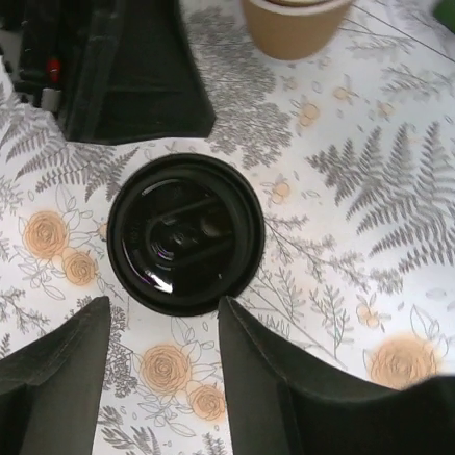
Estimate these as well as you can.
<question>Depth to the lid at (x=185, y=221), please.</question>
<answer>The camera is 21.1 centimeters from the lid at (x=185, y=221).</answer>
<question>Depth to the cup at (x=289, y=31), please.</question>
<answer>The camera is 24.2 centimeters from the cup at (x=289, y=31).</answer>
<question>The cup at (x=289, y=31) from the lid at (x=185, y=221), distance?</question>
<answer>It comes to 13.6 centimeters.</answer>
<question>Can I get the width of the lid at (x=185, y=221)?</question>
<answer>8.3 centimeters or so.</answer>
